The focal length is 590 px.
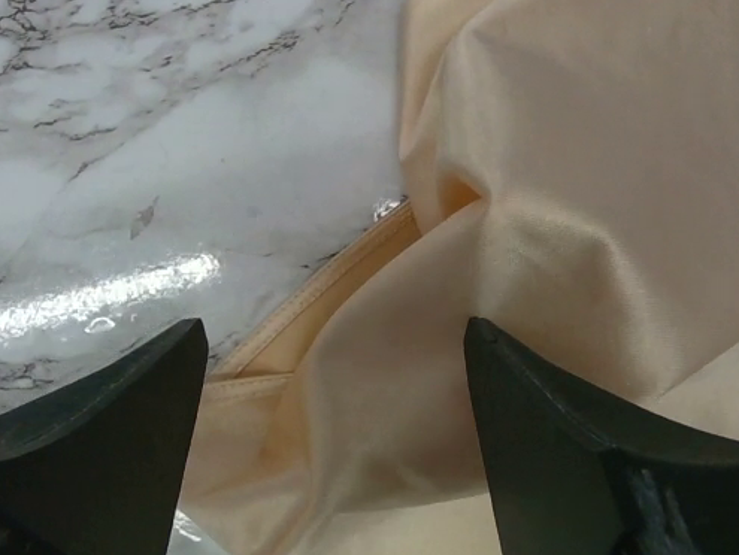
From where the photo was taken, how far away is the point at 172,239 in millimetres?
218

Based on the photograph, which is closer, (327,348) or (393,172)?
(327,348)

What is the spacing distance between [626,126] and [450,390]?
0.098m

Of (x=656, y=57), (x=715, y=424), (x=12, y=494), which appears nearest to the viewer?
(x=12, y=494)

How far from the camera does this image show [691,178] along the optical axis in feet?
0.624

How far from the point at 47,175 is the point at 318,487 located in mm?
150

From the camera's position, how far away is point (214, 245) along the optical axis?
8.63 inches

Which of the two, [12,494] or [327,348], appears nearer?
[12,494]

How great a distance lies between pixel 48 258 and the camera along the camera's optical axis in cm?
21.6

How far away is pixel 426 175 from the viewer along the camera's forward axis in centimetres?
20.1

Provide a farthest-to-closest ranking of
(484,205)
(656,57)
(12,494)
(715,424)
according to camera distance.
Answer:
1. (715,424)
2. (656,57)
3. (484,205)
4. (12,494)

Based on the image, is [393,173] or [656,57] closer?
[656,57]

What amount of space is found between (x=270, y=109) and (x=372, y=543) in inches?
6.45

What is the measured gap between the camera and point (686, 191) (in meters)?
0.188

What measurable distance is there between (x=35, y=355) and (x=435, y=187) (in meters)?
0.162

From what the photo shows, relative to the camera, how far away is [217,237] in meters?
0.219

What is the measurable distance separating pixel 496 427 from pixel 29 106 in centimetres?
20.0

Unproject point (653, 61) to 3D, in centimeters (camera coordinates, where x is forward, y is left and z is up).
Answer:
(18.9, -9.2, 7.0)

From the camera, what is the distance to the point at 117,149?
0.213 metres

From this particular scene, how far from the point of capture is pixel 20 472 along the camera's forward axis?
66 millimetres

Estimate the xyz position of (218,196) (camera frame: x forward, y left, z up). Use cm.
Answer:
(21.7, 5.6, 3.1)

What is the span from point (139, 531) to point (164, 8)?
183 mm

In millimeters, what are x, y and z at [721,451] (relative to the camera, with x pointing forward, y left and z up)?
(69, -41, -20)
